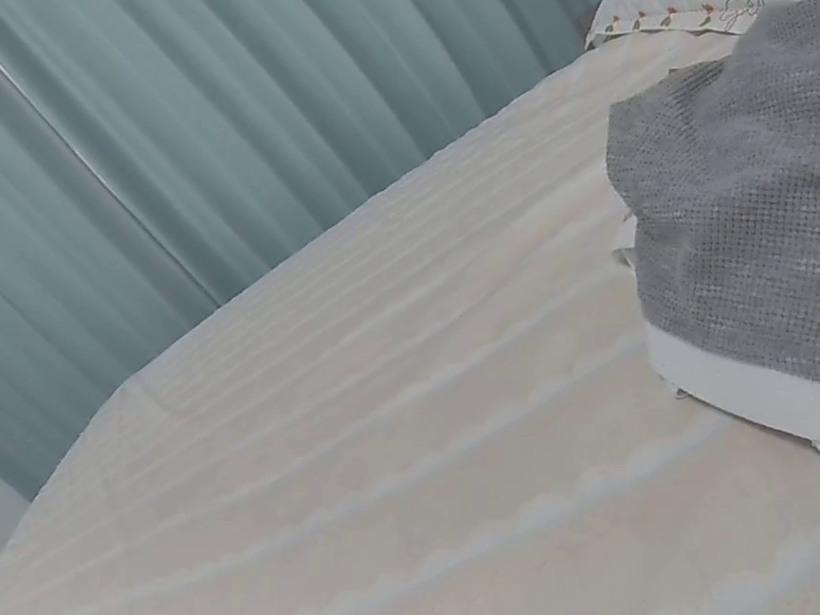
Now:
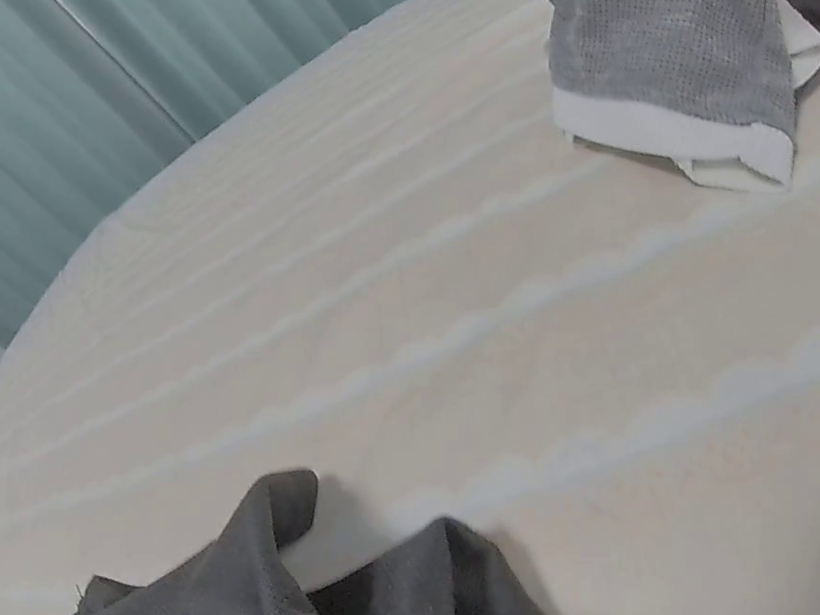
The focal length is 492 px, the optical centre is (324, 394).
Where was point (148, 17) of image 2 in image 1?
[171, 180]
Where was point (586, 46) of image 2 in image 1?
[698, 288]
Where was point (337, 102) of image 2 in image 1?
[371, 288]
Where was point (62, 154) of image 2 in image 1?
[86, 310]
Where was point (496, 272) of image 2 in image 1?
[613, 589]
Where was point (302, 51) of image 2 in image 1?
[323, 215]
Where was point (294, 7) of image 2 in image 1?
[312, 169]
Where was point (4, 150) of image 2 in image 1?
[30, 303]
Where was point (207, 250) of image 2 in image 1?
[241, 463]
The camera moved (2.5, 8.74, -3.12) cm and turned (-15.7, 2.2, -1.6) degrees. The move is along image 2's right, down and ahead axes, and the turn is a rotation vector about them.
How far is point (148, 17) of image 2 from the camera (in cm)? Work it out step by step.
Match in image 1: (171, 180)
Lens distortion: too large to triangulate
Estimated depth ~ 113.7 cm
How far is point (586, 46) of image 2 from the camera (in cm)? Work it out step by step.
Match in image 1: (698, 288)
Lens distortion: too large to triangulate
Estimated depth ~ 20.1 cm
